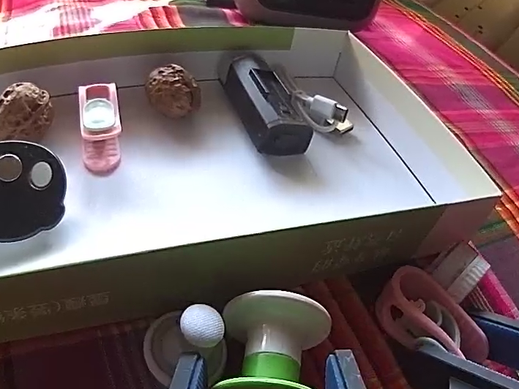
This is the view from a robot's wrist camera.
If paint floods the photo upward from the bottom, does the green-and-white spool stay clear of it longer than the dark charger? no
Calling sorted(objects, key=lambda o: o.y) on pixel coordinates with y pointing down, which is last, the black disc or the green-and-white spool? the green-and-white spool
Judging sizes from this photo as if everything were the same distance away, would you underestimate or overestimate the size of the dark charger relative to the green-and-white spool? underestimate
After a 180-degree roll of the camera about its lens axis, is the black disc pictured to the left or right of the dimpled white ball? right
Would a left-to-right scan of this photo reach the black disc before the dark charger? yes
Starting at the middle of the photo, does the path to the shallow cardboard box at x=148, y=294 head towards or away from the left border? towards
